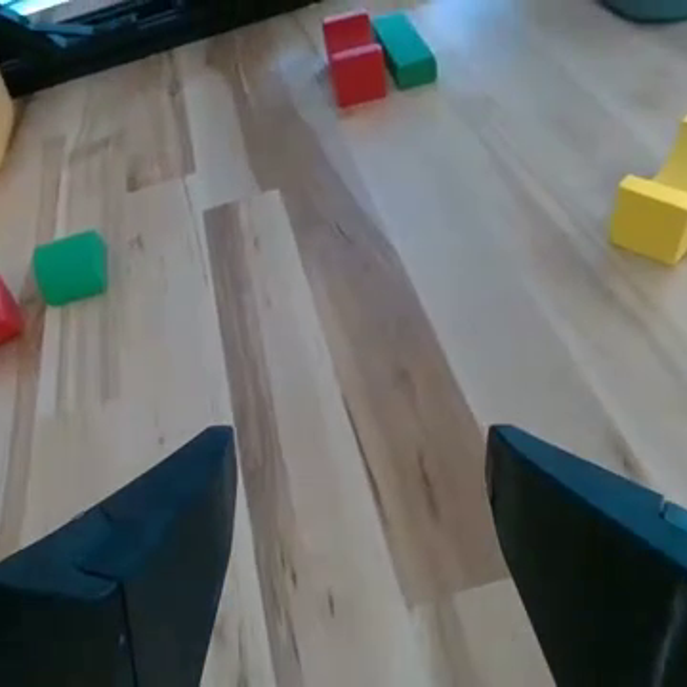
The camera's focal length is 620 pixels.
### Would the yellow block @ (668, 207) be cut away before the middle if you cropped the photo bit by bit from its right side?
[A] yes
[B] no
[A]

### Suppose the small green block @ (409, 56) were placed in the yellow block @ (668, 207)'s spot. Would it appear smaller in the camera image than it does now?
[A] no
[B] yes
[A]

### To put the small green cube @ (71, 258) dead centre, is aiming the camera a bit more to the right the correct fix?
[A] yes
[B] no
[B]

### If the camera were centred on the small green cube @ (71, 258) and should pan to centre the yellow block @ (668, 207), which pan direction would be an error, right or left?
[A] right
[B] left
[B]

### If you read the image row by row starting at the bottom edge, which of the small green cube @ (71, 258) or the small green block @ (409, 56) comes up first?
[A] the small green cube
[B] the small green block
[A]

